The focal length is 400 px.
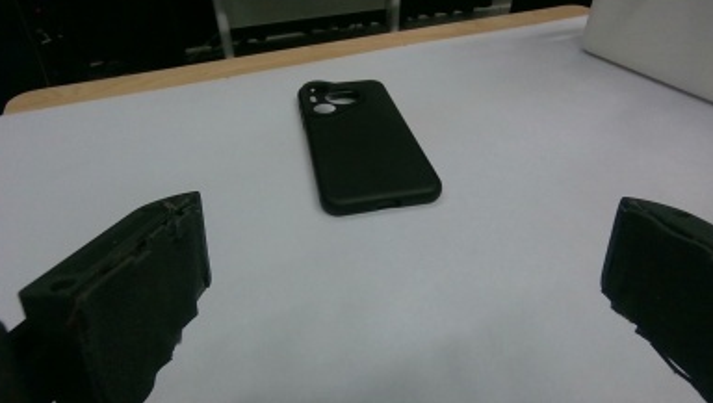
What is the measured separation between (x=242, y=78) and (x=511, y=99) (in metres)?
0.253

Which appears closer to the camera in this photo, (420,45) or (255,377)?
(255,377)

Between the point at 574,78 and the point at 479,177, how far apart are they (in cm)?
20.9

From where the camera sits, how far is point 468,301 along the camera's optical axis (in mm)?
199

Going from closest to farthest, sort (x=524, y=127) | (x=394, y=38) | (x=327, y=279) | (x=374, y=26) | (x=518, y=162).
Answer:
(x=327, y=279)
(x=518, y=162)
(x=524, y=127)
(x=394, y=38)
(x=374, y=26)

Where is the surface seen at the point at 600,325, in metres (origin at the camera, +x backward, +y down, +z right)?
(-0.189, 0.059, 0.117)

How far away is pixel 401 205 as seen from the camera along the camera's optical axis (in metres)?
0.250

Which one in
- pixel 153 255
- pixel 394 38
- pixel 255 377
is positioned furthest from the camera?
pixel 394 38

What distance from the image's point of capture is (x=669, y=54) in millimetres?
366

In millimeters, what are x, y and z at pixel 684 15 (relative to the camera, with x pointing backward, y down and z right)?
(-345, -165, 291)

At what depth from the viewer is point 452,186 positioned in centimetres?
26.7

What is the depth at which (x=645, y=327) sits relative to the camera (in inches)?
3.09

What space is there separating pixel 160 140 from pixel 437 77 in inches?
10.03

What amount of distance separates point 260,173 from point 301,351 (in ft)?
0.446

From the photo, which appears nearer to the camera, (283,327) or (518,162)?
(283,327)

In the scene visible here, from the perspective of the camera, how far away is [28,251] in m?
0.225

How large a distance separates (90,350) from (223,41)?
174.7cm

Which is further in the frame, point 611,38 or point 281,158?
point 611,38

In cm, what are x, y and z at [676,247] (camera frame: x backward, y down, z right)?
(-7.1, 0.8, 5.8)

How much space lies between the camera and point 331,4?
1715 millimetres

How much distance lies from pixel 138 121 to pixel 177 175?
8.9cm

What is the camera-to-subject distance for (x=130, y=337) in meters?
0.066

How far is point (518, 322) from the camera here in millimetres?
191
